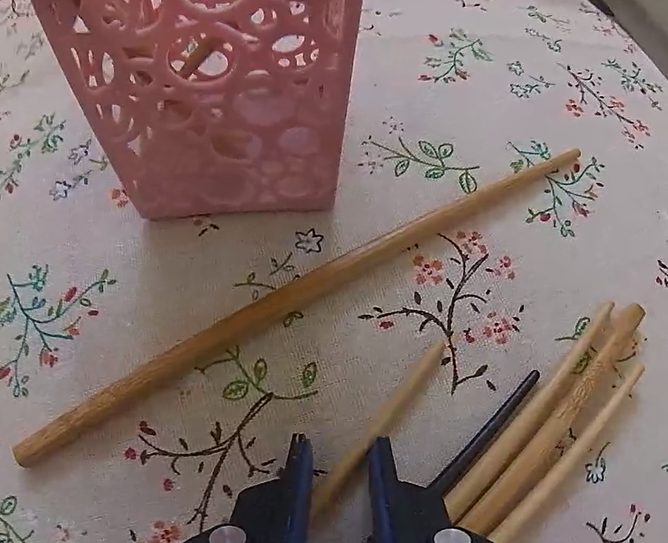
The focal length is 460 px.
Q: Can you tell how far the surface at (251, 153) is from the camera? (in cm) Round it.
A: Approx. 13 centimeters
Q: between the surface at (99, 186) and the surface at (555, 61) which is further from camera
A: The surface at (555, 61)
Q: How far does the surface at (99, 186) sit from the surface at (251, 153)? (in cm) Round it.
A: Approx. 7 centimeters
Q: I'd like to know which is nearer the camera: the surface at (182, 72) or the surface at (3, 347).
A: The surface at (182, 72)
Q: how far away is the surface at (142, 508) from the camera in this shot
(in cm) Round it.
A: Approx. 11 centimeters
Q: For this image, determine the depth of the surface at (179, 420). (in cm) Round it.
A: Approx. 12 centimeters
